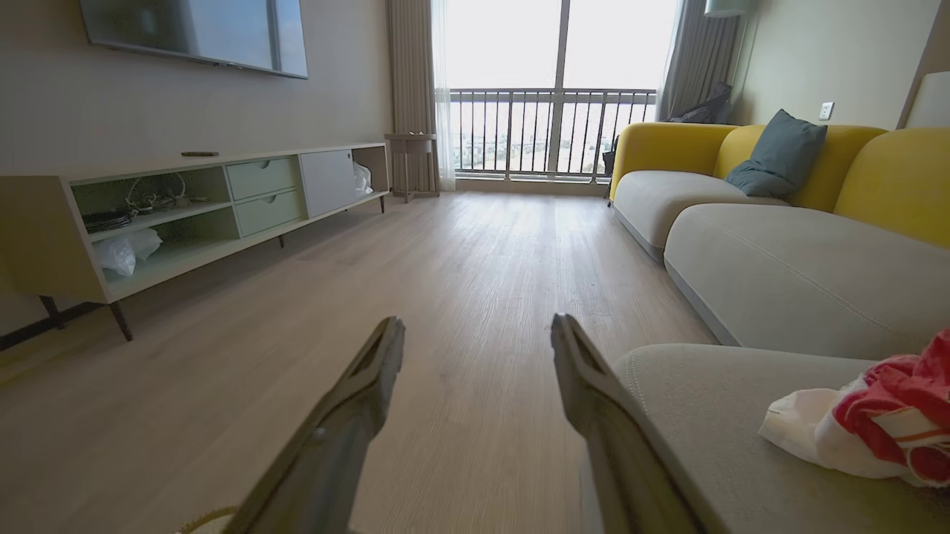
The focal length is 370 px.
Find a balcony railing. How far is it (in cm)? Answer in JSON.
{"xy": [529, 132], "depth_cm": 362.1}
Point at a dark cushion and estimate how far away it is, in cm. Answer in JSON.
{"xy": [770, 175], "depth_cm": 150.2}
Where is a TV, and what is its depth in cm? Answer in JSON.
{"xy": [242, 34], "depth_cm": 173.4}
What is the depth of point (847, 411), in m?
0.26
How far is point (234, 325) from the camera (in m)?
1.22
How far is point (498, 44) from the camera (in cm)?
339.1
